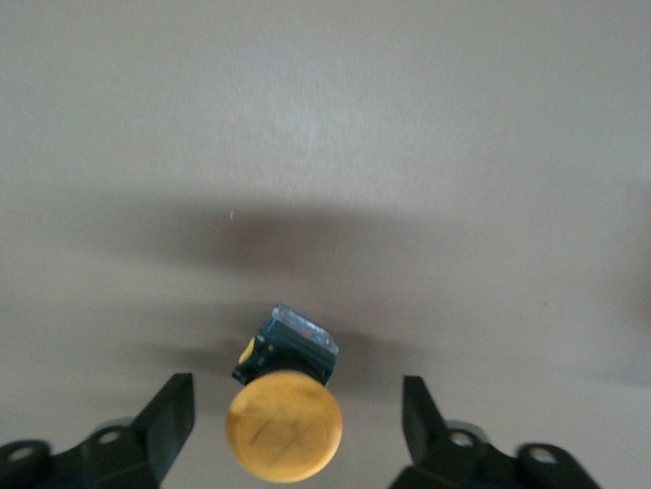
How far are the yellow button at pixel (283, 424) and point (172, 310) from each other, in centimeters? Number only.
10.0
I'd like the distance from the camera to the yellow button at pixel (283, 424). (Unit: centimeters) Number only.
12.5
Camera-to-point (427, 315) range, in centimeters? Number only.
20.7
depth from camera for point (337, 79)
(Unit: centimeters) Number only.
18.7
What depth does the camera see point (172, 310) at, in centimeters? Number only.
19.8
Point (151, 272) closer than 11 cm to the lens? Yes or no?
No
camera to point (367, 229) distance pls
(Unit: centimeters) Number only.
19.8
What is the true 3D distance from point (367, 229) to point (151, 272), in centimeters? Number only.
11.0
